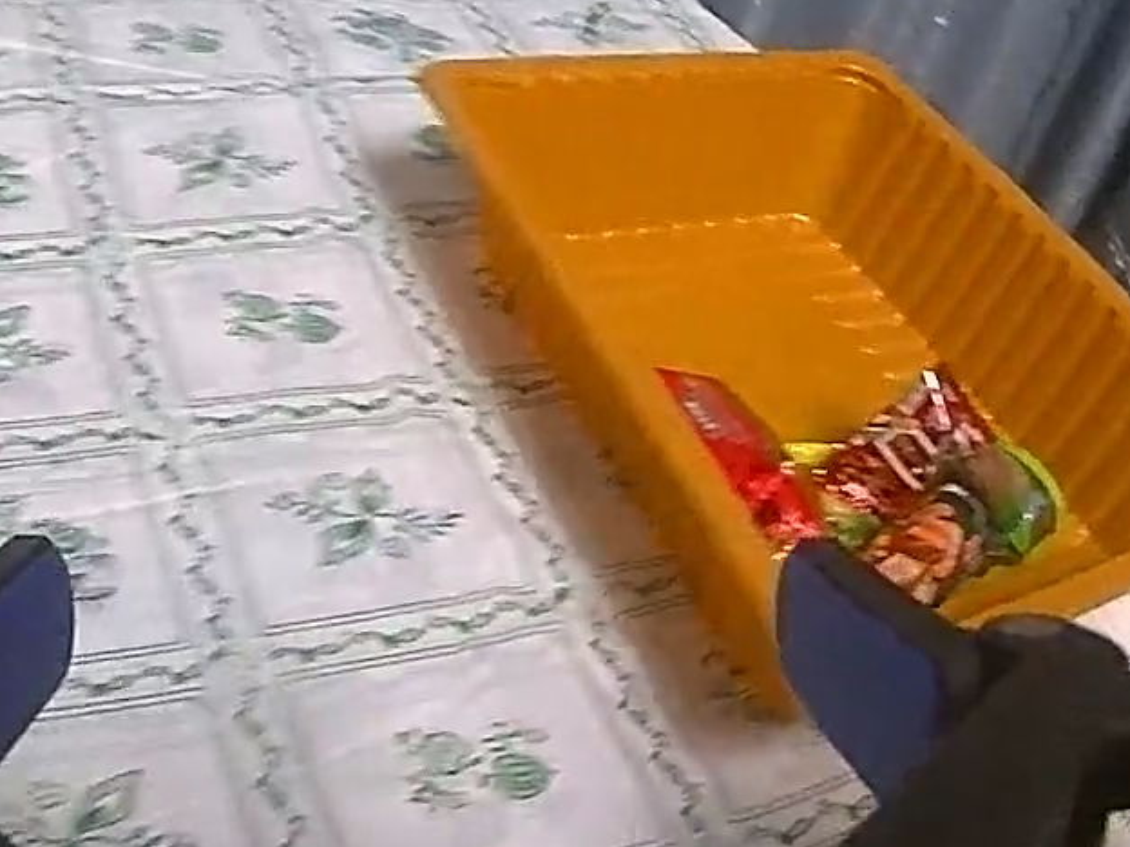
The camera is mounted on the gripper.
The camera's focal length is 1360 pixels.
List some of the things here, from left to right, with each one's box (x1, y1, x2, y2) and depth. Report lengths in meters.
- red snack packet: [657, 367, 826, 550], 0.392 m
- red snack packet: [813, 369, 998, 523], 0.400 m

